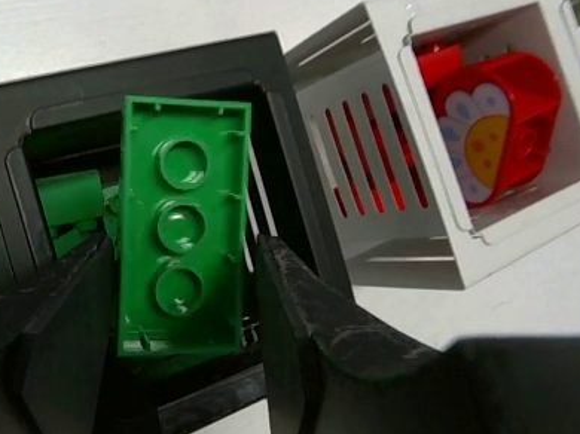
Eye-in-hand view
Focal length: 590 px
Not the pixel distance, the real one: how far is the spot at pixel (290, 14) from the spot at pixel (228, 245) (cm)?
22.9

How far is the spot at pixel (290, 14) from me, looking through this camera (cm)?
34.2

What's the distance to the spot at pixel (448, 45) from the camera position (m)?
0.264

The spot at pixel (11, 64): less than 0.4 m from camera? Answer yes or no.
yes

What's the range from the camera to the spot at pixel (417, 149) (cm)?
21.1

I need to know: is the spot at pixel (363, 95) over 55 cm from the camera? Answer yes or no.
no

